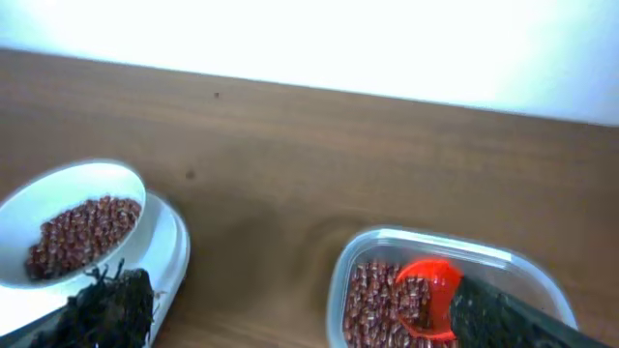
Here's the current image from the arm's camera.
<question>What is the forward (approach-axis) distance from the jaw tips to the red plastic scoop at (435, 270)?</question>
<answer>about 13 cm</answer>
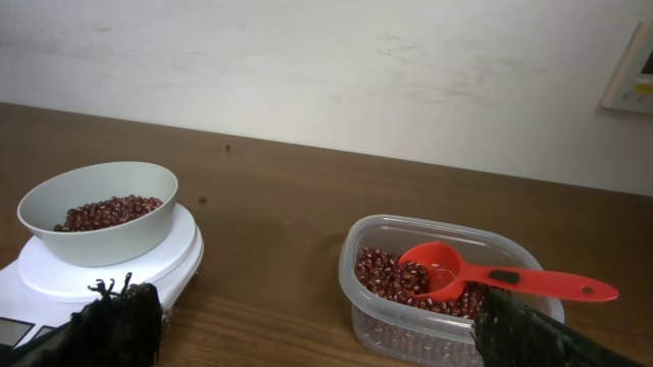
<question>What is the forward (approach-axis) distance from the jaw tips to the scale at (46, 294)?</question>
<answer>about 12 cm</answer>
